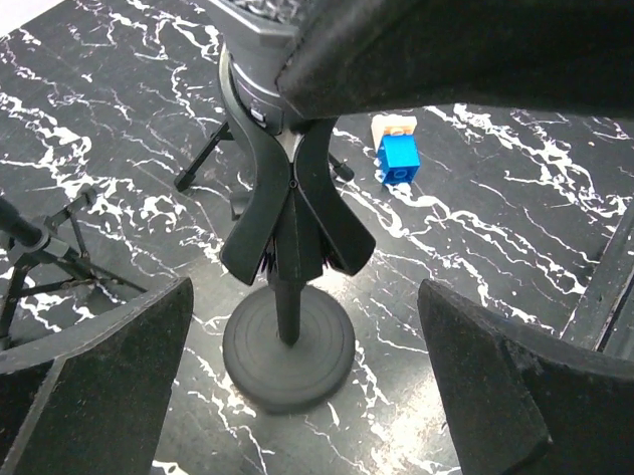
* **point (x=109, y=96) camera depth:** 18 inches
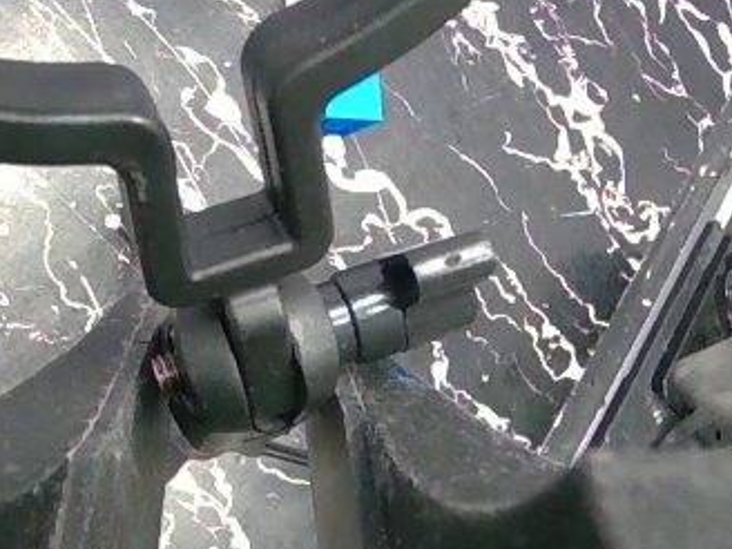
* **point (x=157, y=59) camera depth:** 16 inches
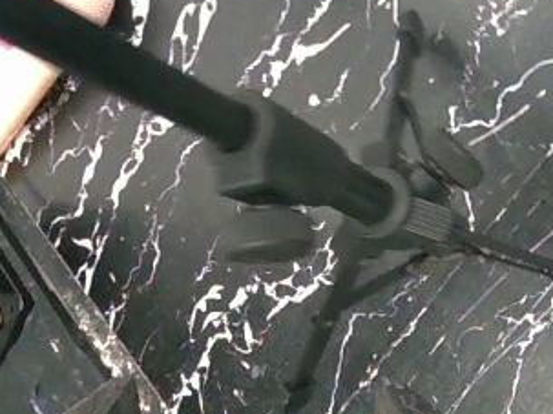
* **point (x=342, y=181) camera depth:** 7 inches
